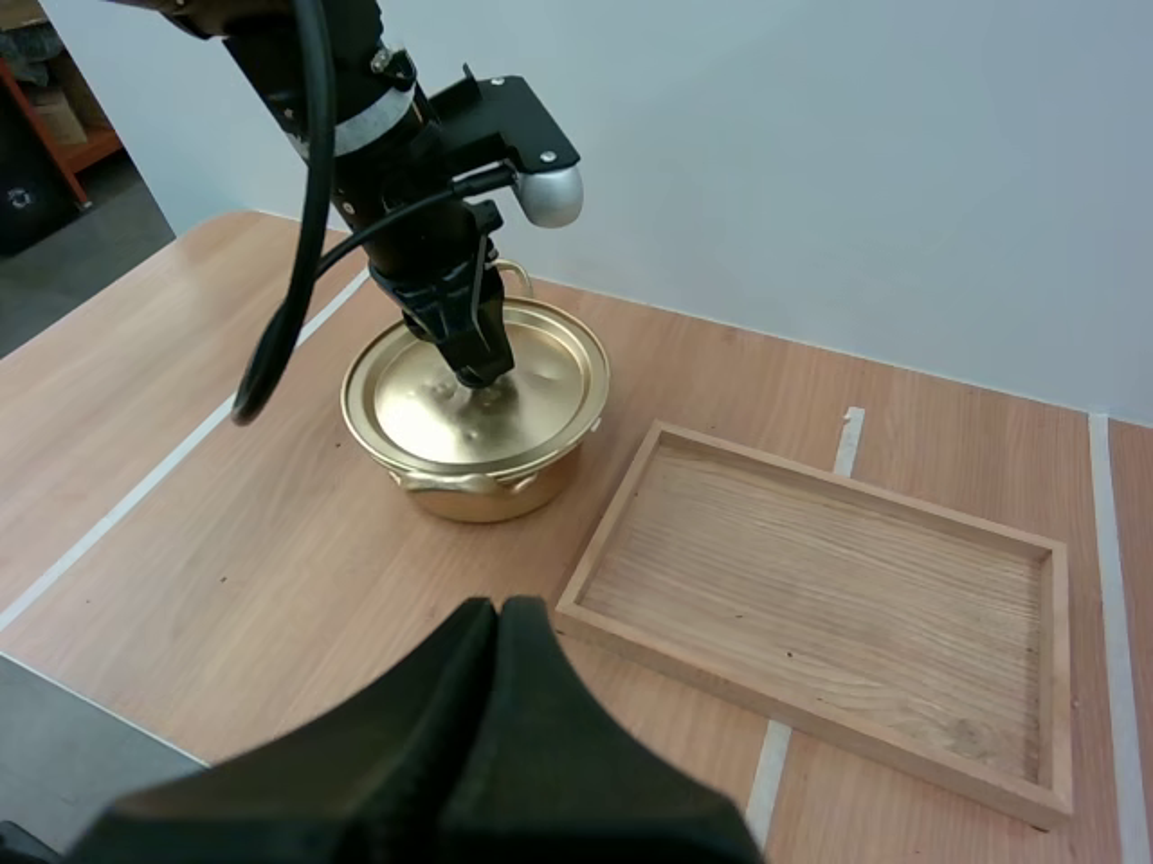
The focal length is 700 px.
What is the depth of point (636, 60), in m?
0.46
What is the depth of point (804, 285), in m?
0.54
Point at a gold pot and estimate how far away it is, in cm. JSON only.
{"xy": [490, 454], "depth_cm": 40.4}
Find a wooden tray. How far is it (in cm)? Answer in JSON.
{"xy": [894, 625], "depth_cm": 39.6}
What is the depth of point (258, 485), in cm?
48.9
